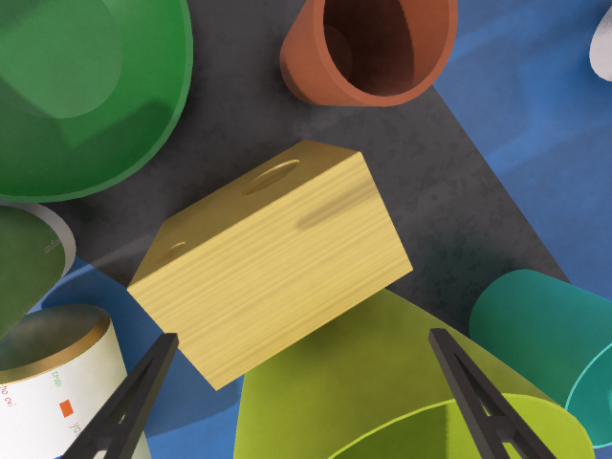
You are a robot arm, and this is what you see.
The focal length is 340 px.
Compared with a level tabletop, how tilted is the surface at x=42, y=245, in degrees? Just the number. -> 90
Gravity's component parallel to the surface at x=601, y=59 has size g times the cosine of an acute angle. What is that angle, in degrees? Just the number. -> 0
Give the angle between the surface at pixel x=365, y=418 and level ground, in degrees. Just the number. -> 87
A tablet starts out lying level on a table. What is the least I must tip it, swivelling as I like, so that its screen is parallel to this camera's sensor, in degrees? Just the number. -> 22
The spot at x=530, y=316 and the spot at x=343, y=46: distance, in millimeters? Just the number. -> 222
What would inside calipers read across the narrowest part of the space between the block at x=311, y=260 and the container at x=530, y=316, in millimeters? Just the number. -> 141
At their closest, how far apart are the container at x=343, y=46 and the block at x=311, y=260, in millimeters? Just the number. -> 17
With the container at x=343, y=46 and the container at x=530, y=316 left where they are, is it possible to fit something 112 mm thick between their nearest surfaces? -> Yes
